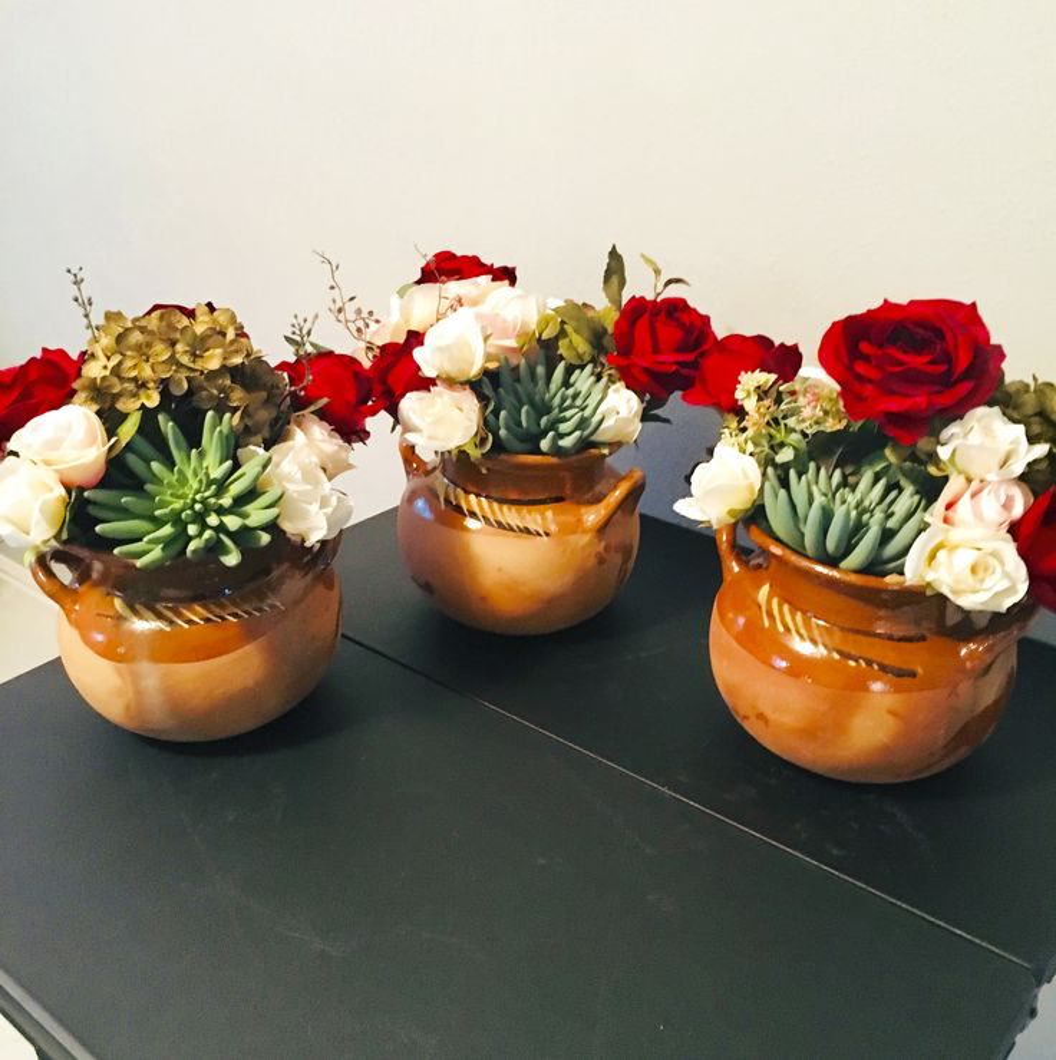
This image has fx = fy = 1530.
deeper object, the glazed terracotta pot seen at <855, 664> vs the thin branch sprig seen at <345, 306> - The thin branch sprig
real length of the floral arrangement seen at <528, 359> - 0.22m
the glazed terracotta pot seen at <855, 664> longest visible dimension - 0.17m
